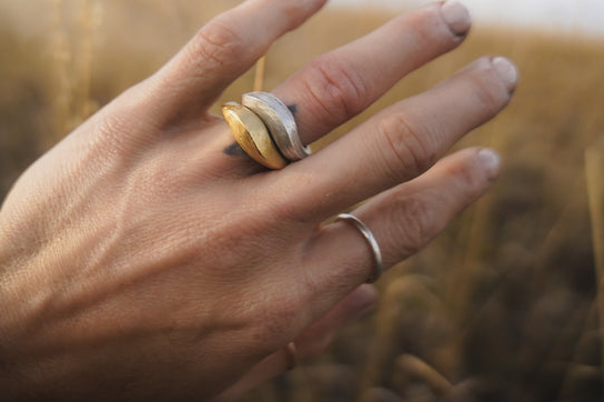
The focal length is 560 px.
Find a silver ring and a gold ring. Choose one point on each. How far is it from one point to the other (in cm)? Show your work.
Silver ring: pixel (370, 243), depth ~ 15.9 cm
Gold ring: pixel (252, 136), depth ~ 14.2 cm
Difference across the image ~ 4.3 cm
Depth difference = 15.9 - 14.2 = 1.7 cm
Total distance = sqrt(difference across the image**2 + depth difference**2) = sqrt(4.3**2 + 1.7**2) = 4.6 cm
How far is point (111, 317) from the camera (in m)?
0.146
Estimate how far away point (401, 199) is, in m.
0.168
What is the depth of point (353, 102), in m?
0.160
